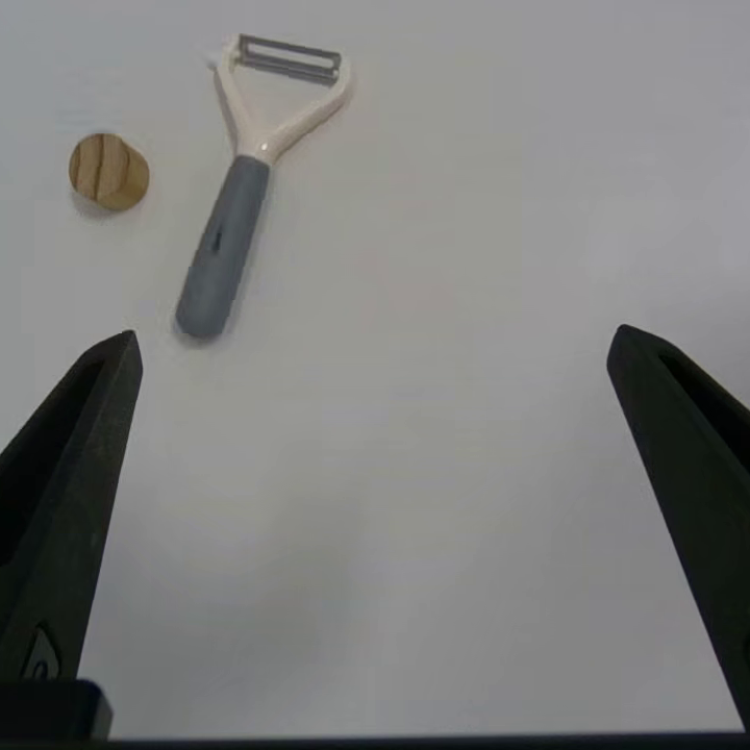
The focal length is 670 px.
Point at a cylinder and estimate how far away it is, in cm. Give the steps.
Position in the image: (108, 172)
Opposite edges: (75, 147), (142, 198)
Apparent size = sqrt((142 - 75)**2 + (198 - 147)**2) = 84 px
Physical size ~ 3.8 cm
Depth = focal length * physical size / apparent size = 670 * 3.8 / 84 = 30.3 cm
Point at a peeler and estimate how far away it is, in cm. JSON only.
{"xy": [250, 178], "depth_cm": 30.5}
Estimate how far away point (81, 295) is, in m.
0.340
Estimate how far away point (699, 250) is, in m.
0.284
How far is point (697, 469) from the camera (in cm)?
9.9
